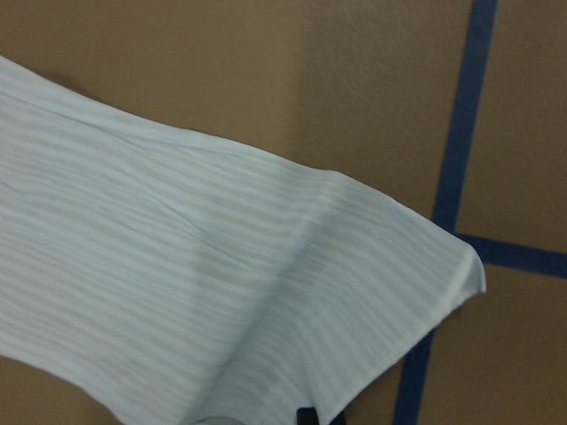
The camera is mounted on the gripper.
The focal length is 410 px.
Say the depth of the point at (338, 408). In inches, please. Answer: 6.5in.
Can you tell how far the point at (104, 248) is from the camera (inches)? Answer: 7.1in.
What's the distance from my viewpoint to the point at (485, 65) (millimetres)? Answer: 167mm.
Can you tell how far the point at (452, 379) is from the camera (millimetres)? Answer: 169mm.
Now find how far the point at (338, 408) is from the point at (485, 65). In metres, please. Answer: 0.151m.
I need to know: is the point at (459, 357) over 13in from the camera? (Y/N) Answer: N.
